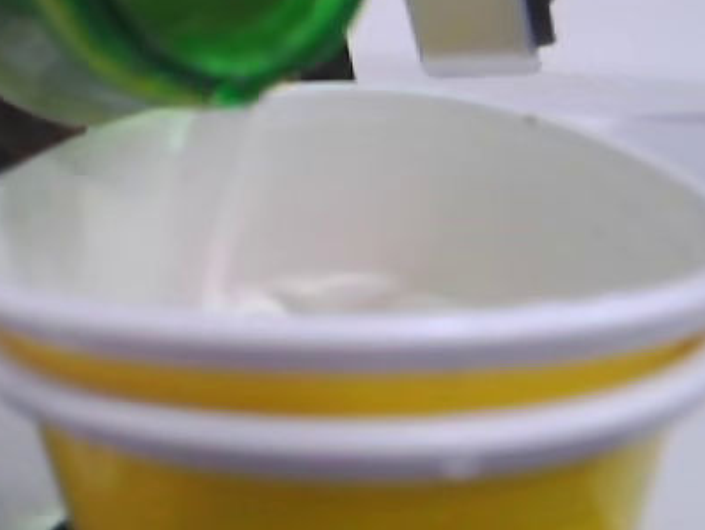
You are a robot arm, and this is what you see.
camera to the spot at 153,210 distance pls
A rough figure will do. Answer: 0.11m
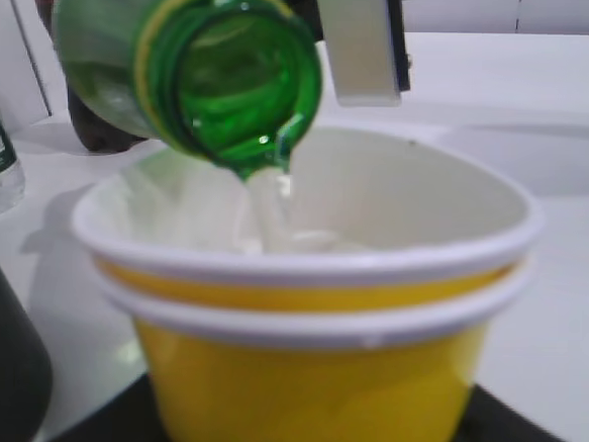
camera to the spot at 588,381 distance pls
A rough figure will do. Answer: 0.18m
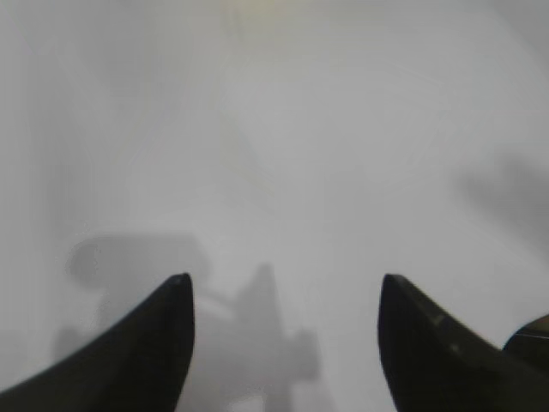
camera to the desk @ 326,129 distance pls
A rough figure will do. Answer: 0.30m
